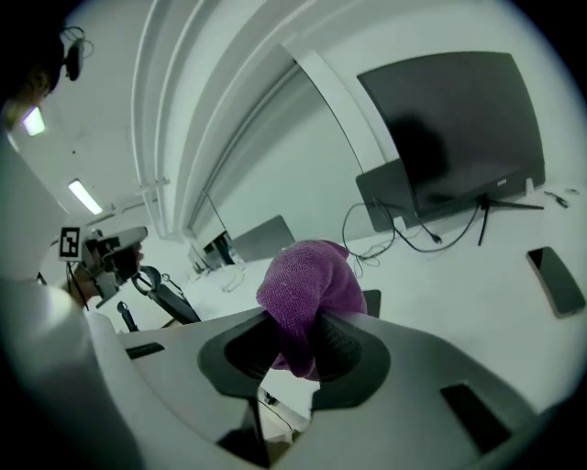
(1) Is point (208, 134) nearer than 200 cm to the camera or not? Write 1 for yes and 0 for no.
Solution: 1
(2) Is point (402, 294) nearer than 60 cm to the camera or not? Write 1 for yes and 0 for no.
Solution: 1
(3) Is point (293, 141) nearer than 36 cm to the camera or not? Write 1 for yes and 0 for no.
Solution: 0
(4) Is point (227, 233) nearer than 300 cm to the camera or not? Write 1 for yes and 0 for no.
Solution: 1
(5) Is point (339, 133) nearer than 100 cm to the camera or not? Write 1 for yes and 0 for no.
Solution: 1
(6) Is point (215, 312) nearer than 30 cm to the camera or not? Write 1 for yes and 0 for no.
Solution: 0
